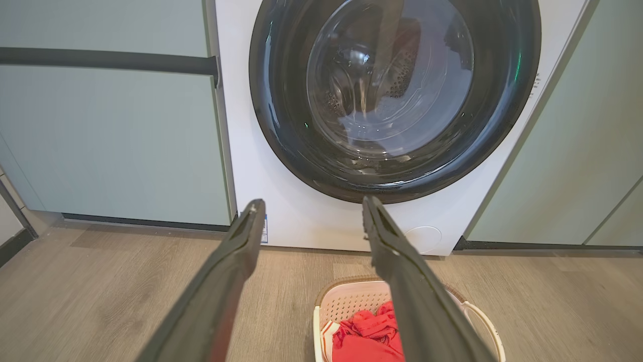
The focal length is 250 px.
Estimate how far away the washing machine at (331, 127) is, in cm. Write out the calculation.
Actual size ≈ 59.5 cm
Opposite edges: (227, 127), (523, 127)
Apparent size = 523 - 227 = 296 px
Distance = focal length * actual size / apparent size = 250 * 59.5 / 296 = 50.3 cm
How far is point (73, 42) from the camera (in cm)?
40.0
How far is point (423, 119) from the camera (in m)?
0.491
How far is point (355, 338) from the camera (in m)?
0.469
